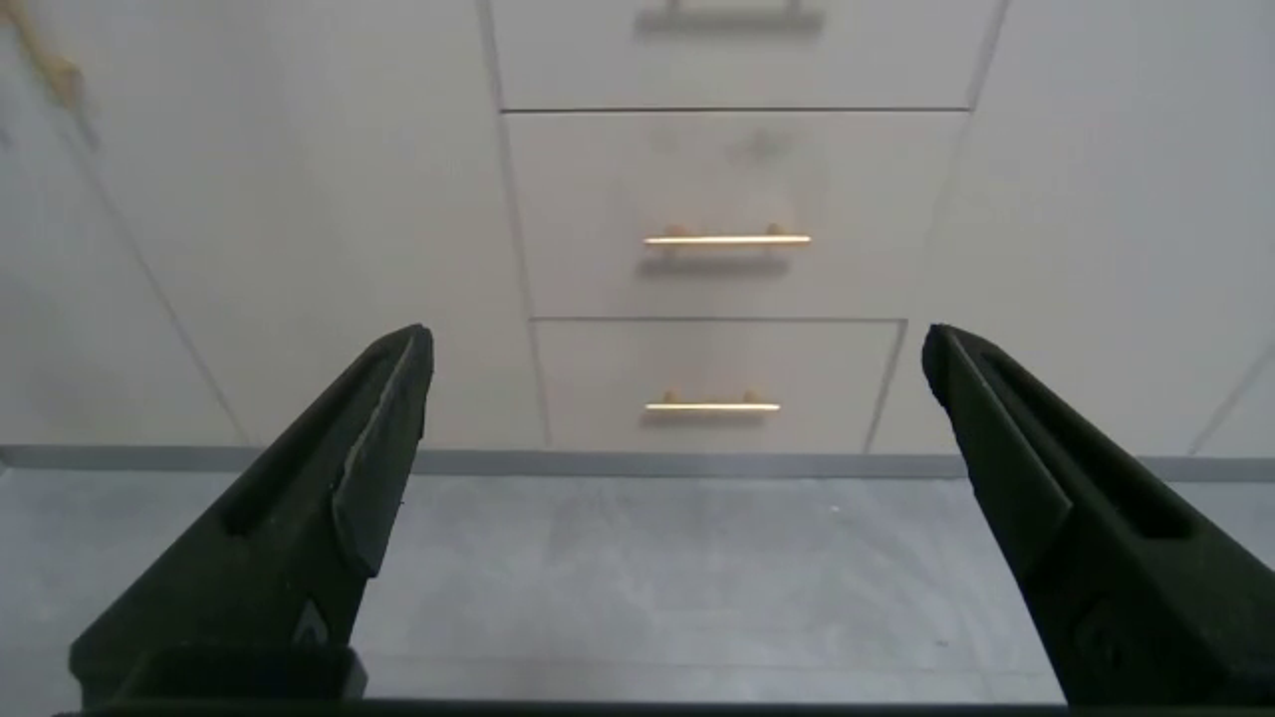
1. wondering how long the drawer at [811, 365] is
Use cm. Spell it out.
forty-one centimetres
